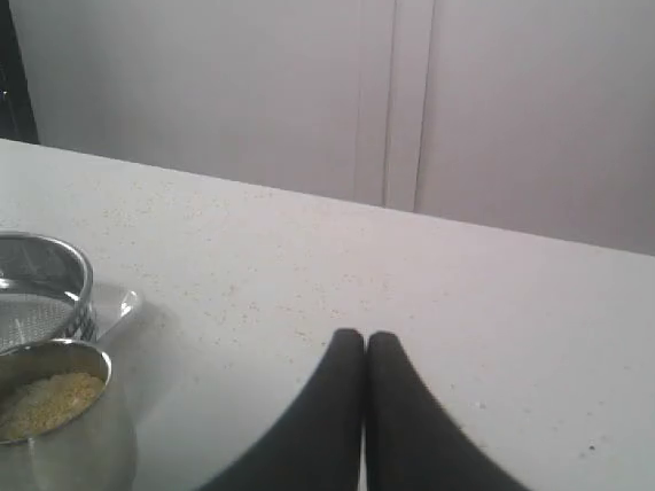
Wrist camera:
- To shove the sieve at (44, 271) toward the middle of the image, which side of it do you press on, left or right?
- left
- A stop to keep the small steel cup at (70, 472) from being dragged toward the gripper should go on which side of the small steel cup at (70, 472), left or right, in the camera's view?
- right
